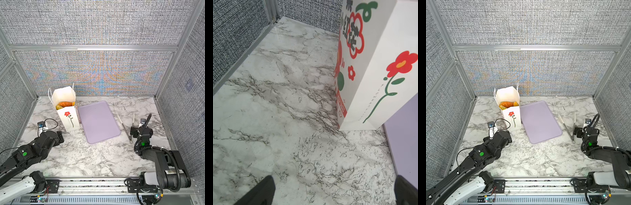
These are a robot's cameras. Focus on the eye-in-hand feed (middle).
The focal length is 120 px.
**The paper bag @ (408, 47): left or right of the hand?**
right

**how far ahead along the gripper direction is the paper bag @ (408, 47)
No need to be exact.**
9 cm

